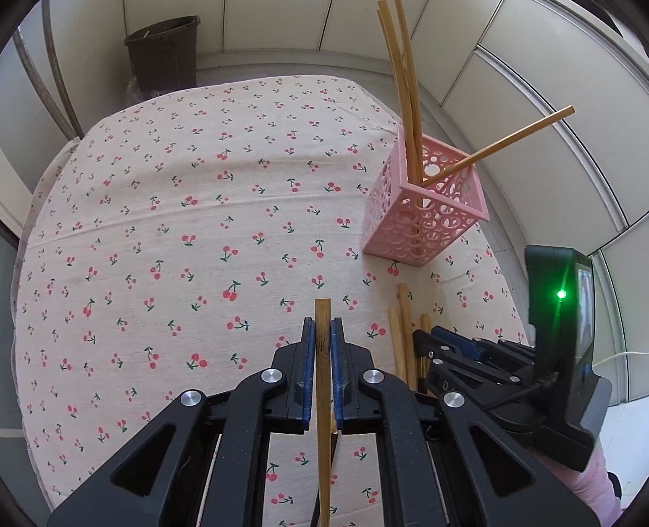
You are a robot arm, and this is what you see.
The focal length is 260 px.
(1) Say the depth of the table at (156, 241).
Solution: about 8.2 inches
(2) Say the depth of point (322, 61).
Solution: about 35.3 inches
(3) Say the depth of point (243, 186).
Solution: about 9.9 inches
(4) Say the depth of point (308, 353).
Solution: about 3.6 inches
